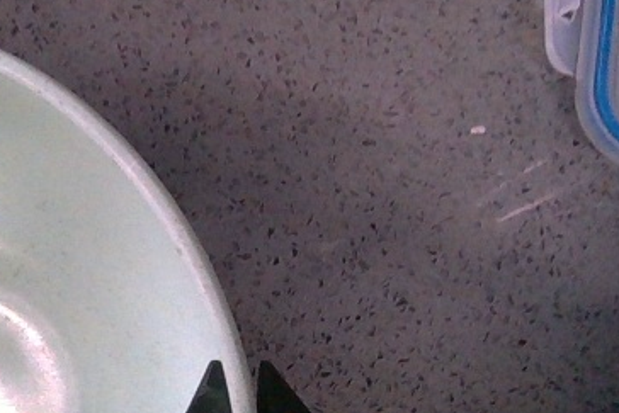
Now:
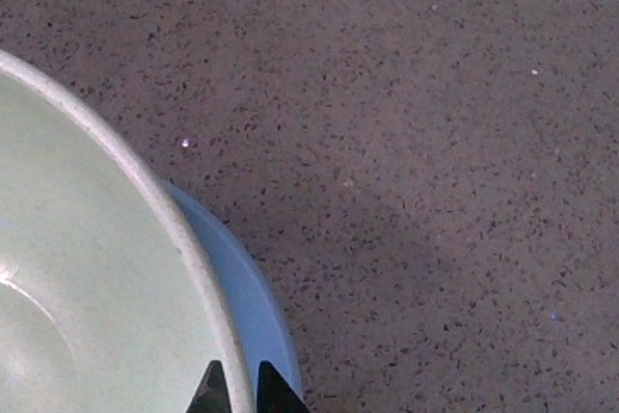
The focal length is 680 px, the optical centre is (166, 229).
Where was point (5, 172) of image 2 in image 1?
moved
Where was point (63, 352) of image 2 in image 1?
moved
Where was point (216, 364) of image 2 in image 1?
on the gripper
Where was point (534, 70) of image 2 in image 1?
out of view
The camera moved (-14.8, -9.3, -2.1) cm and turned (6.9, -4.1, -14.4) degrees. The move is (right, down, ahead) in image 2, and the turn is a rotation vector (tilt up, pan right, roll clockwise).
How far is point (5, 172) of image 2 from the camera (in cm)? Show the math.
In image 1: it moved, so can't triangulate
Estimated depth: about 12.9 cm
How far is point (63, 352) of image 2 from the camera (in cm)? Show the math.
In image 1: it moved, so can't triangulate
Estimated depth: about 14.5 cm
